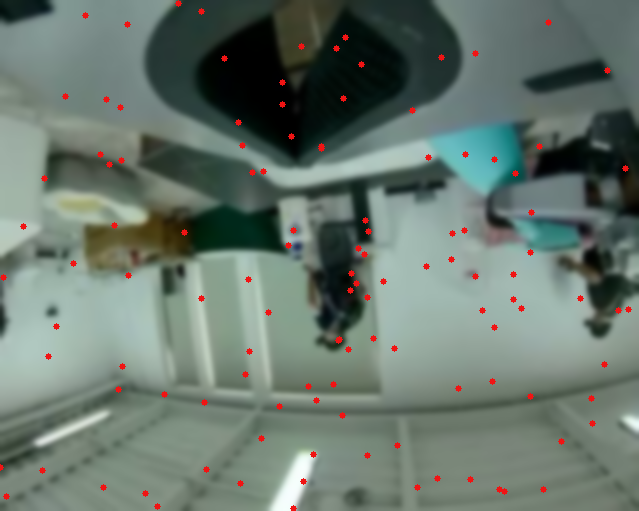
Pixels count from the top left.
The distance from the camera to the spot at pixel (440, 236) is 2.92 m.
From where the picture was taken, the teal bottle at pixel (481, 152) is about 0.20 m away.
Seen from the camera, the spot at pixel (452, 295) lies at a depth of 2.83 m.
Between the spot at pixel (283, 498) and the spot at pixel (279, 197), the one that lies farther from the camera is the spot at pixel (283, 498).
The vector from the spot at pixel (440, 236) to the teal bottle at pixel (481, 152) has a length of 3.00 m.
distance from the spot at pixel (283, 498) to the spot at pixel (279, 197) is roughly 1.98 m
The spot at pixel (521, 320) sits 2.58 m from the camera.
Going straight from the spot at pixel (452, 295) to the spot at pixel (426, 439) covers 1.67 m.
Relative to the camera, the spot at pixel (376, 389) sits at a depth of 3.00 m.
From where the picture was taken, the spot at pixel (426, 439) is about 2.38 m away.
